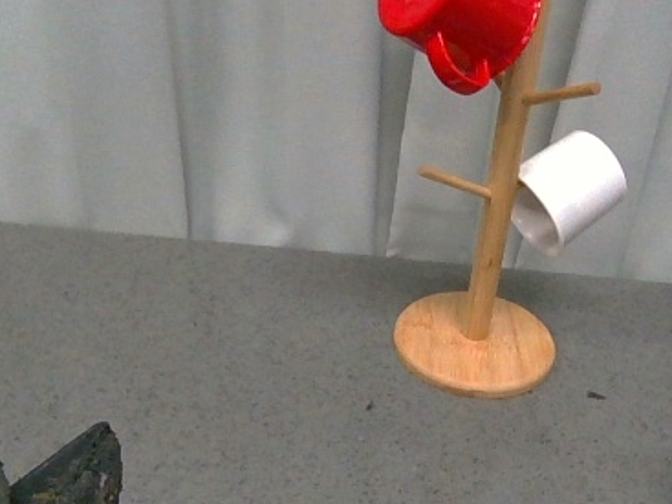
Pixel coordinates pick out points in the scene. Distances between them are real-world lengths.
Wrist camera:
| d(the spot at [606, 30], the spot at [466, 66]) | 0.211 m |
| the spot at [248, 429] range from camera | 0.500 m |
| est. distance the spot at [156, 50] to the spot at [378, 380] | 0.345 m |
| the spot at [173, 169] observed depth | 0.706 m |
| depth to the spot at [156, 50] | 0.655 m |
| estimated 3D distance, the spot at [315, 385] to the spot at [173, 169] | 0.277 m |
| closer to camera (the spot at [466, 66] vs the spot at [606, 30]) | the spot at [466, 66] |
